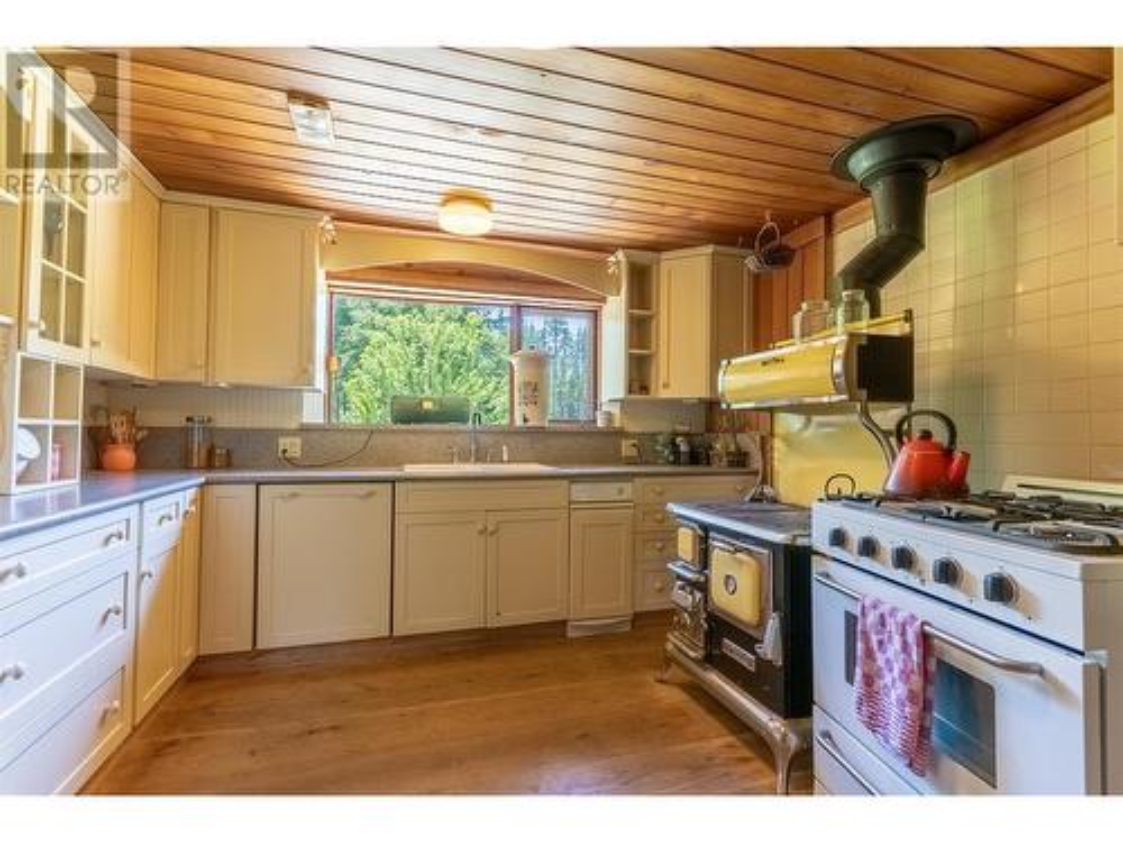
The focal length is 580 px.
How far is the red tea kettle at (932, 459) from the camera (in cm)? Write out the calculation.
Endpoints: (923, 407), (923, 499)
Real size: about 27.3 cm
Size in pixels = 499 - 407 = 92 px
Depth = focal length * real size / size in pixels = 580 * 27.3 / 92 = 172.1 cm
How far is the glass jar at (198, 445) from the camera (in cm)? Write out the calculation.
Endpoints: (198, 415), (200, 469)
Real size: about 26.9 cm
Size in pixels = sqrt((200 - 198)^2 + (469 - 415)^2) = 54 px
Depth = focal length * real size / size in pixels = 580 * 26.9 / 54 = 288.9 cm
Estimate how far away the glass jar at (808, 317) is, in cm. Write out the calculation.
Endpoints: (810, 300), (810, 337)
Real size: about 15.0 cm
Size in pixels = 337 - 300 = 37 px
Depth = focal length * real size / size in pixels = 580 * 15.0 / 37 = 235.1 cm
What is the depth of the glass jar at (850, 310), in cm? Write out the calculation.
Endpoints: (853, 288), (853, 327)
Real size: about 14.3 cm
Size in pixels = 327 - 288 = 39 px
Depth = focal length * real size / size in pixels = 580 * 14.3 / 39 = 212.7 cm
